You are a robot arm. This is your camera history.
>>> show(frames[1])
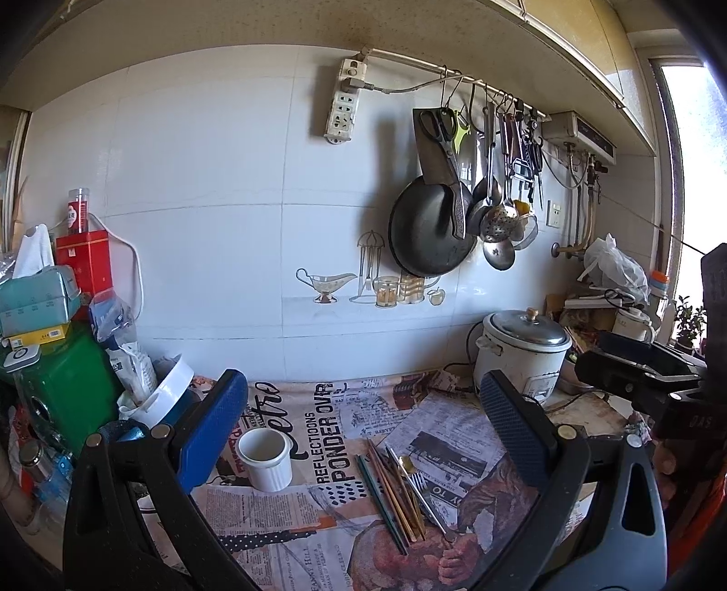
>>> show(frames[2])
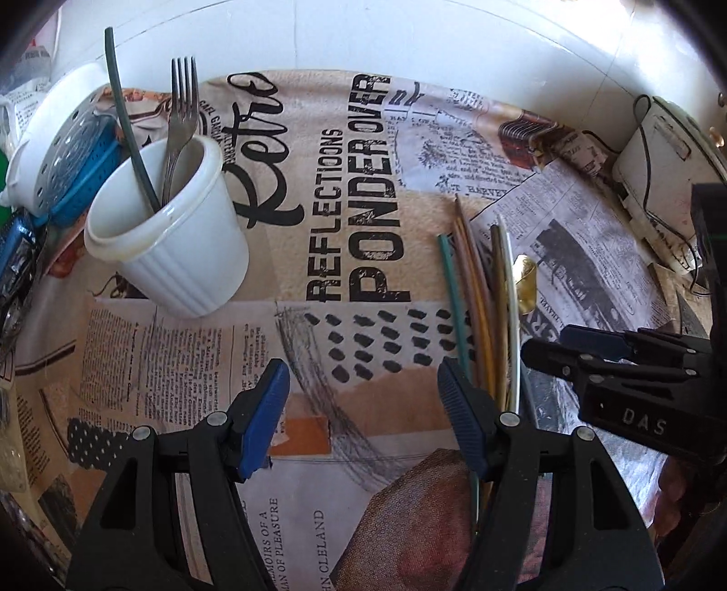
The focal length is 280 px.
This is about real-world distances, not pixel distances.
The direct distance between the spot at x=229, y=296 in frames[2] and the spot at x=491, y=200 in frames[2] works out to 24.6 cm.
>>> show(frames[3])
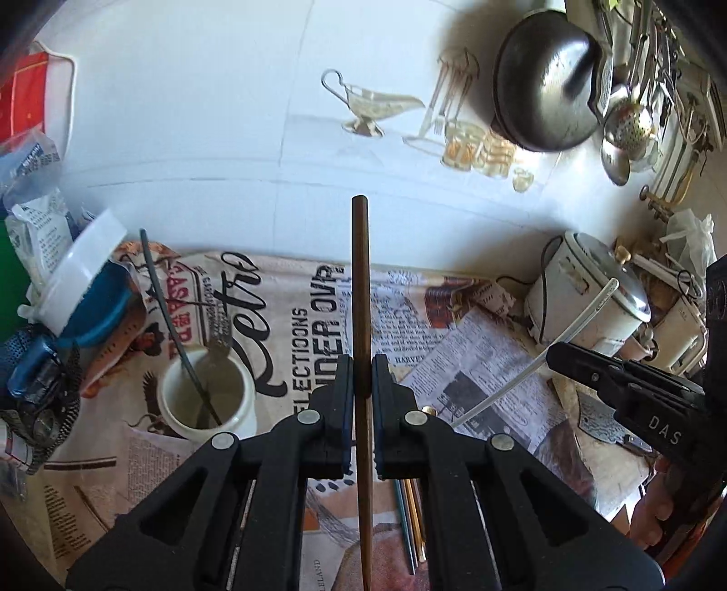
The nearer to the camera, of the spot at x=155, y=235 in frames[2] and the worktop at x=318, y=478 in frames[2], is the spot at x=155, y=235 in frames[2].
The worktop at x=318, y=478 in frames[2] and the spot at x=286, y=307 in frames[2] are 10.9 cm apart.
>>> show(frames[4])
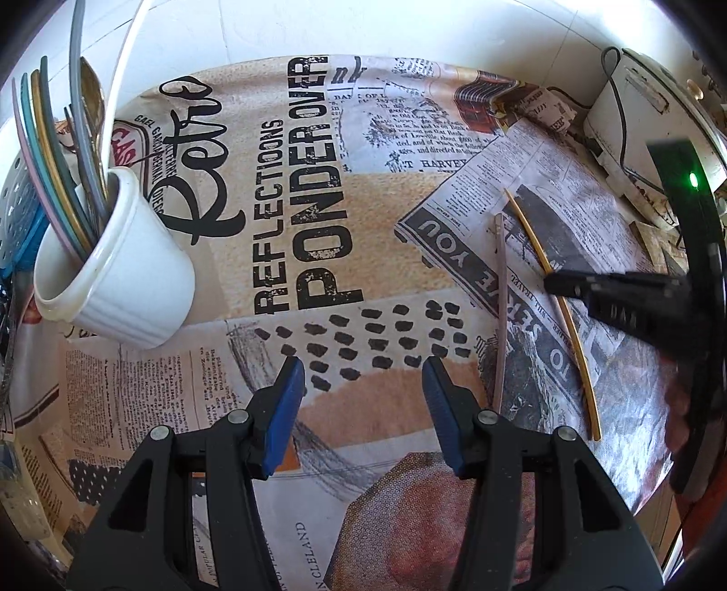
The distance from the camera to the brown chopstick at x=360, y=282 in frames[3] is 13.5 cm.
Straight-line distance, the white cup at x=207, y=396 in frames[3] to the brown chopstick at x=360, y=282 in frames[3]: 20.5 cm.
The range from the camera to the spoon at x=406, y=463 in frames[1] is 46.2 cm.
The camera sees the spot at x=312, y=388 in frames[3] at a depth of 32.9 cm.
